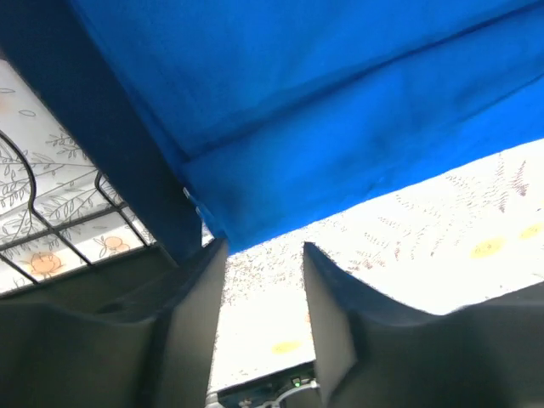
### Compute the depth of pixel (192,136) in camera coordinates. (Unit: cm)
15.8 centimeters

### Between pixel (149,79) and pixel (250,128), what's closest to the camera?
Pixel (149,79)

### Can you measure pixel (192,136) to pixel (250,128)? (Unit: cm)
2.8 centimeters

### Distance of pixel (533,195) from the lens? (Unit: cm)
26.1 centimeters

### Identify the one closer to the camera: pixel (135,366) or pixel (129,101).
Pixel (135,366)

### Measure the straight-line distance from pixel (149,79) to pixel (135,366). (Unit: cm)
11.8 centimeters

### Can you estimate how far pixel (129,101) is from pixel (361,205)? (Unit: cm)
15.8 centimeters

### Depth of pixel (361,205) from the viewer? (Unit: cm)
22.7 centimeters

